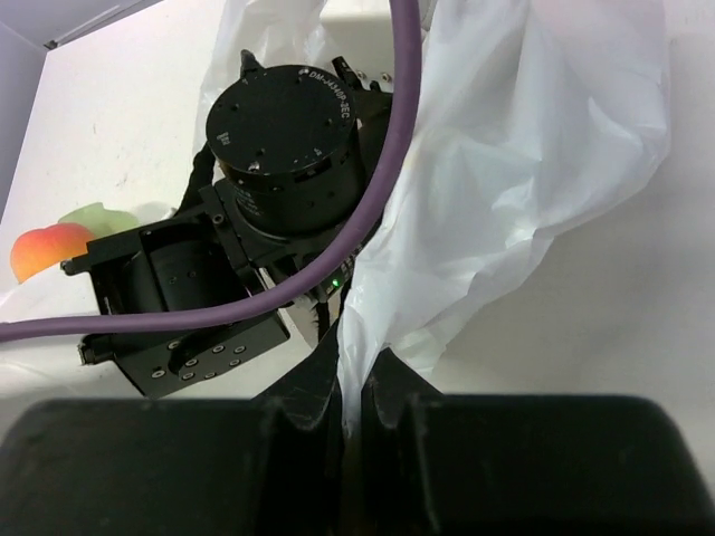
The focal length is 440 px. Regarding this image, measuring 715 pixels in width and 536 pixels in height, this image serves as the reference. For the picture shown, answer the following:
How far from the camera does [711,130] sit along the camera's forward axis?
0.274 meters

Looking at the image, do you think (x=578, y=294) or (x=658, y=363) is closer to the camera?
(x=658, y=363)

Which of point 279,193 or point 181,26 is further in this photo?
point 181,26

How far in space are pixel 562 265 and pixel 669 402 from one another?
0.099 metres

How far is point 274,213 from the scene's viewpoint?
6.65 inches

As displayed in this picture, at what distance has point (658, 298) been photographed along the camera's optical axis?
0.862ft

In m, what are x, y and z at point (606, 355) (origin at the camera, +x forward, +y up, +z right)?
(0.267, -0.055, 0.154)

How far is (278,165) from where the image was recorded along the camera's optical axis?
148 millimetres

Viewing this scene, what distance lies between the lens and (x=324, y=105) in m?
0.156

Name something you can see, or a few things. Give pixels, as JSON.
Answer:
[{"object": "purple cable", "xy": [404, 134]}]

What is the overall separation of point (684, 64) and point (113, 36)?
73.1 cm

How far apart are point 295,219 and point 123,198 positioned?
0.459 meters

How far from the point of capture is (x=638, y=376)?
25.6cm

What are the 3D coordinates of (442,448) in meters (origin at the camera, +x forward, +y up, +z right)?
(0.031, -0.013, 0.006)

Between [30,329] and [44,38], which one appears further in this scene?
[44,38]

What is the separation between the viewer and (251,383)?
1.245 ft

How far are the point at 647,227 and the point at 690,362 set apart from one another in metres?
0.085

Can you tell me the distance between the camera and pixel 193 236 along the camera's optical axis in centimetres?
21.5
